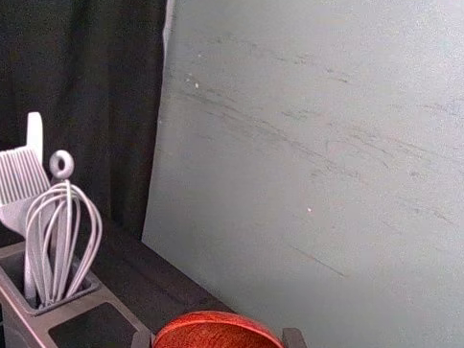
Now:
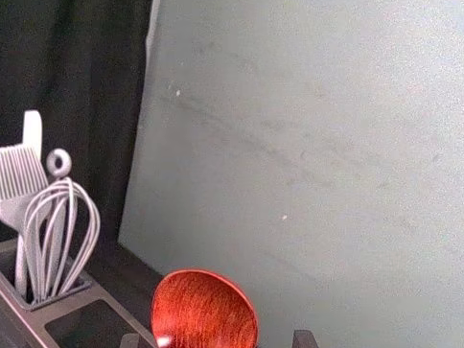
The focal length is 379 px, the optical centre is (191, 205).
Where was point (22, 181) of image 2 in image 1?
[23, 184]
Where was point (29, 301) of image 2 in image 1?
[36, 305]
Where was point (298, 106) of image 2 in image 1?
[320, 94]
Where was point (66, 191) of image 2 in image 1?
[65, 193]
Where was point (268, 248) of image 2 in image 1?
[293, 242]
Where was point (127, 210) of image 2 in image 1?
[150, 206]
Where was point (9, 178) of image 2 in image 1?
[9, 182]
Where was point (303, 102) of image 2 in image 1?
[325, 89]
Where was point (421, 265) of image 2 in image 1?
[457, 258]
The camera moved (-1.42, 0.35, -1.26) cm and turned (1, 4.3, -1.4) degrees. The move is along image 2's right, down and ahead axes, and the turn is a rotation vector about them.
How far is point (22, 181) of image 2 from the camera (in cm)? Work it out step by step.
Same point in image 1: (23, 184)
Lens distortion: small
Corrected for the turn = (23, 184) rotated by (-1, -4.3, 1.4) degrees = (-12, 185)
Parallax in x = -12 − 22 = -34 px
Pixels from centre = -12 − 191 = -203 px
Depth = (focal length × move right − pixels from centre × move ahead) / parallax = (379 × (-1.42) − (-203) × (-1.26)) / (-34) = (-538.18 − 255.78) / (-34) = -793.96 / (-34) = 23.4 cm
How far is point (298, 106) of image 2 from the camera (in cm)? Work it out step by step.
Same point in image 1: (320, 94)
Lens distortion: small
Corrected for the turn = (320, 94) rotated by (-1, -4.3, 1.4) degrees = (291, 106)
Parallax in x = 291 − 298 = -7 px, too small to triangulate
Depth by eye ≈ 67.2 cm
